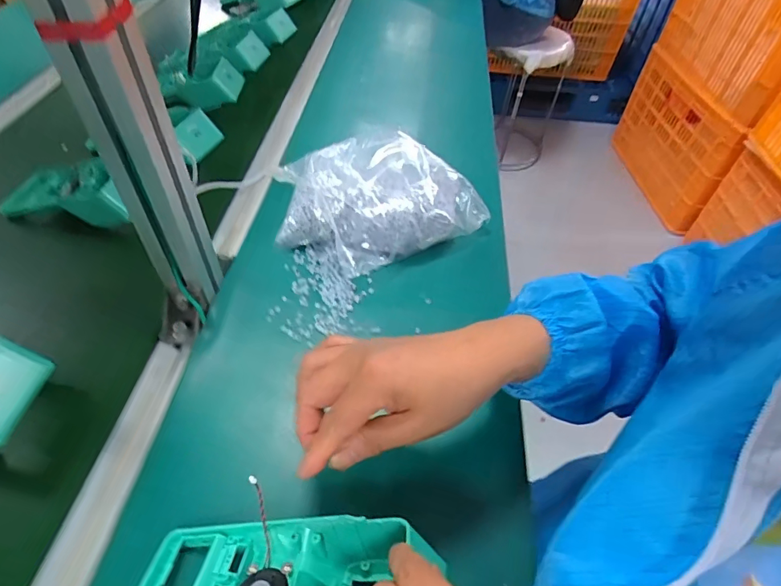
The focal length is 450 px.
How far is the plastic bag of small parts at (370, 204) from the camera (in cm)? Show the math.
Edge pixels: (275, 242), (457, 171)
Physical size ≈ 22.6 cm
Size in the image = √((457 - 275)² + (242 - 171)²) = 195 px
Depth = focal length · physical size / size in the image = 450 · 22.6 / 195 = 52.2 cm
